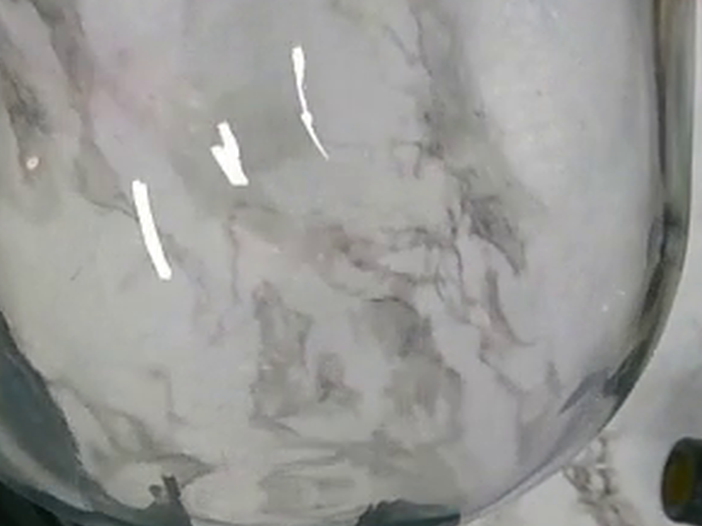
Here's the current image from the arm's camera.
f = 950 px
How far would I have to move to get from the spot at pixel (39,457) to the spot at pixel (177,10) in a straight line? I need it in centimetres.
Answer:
My estimate is 4.4 centimetres.
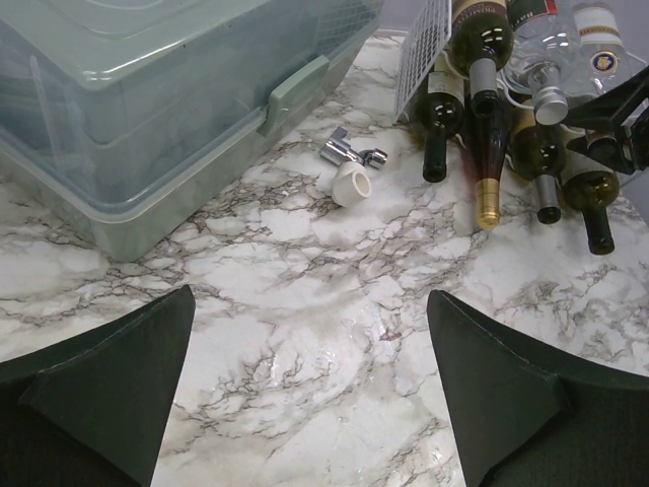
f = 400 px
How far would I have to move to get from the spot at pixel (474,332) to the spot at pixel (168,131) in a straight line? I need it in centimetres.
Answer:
My estimate is 23.6 centimetres.
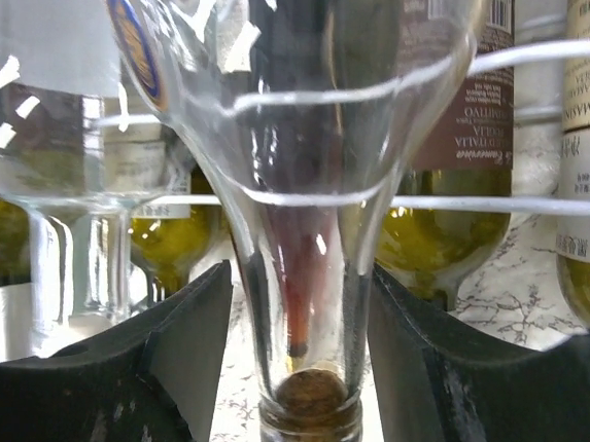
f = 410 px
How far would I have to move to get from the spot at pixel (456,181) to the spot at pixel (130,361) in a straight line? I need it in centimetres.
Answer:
My estimate is 12.9 centimetres.
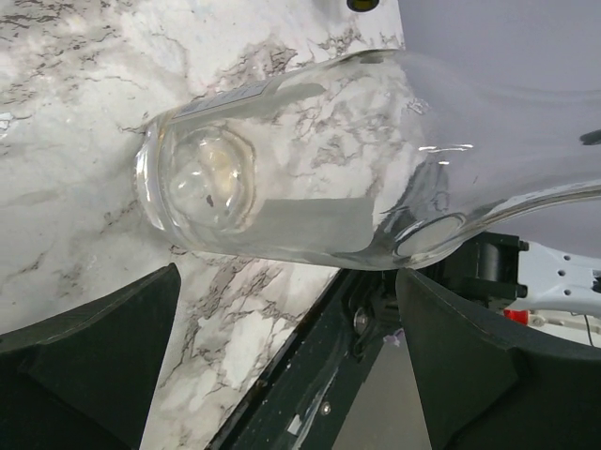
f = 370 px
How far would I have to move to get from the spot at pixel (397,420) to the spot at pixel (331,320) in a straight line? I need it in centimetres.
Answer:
My estimate is 25.0 centimetres.
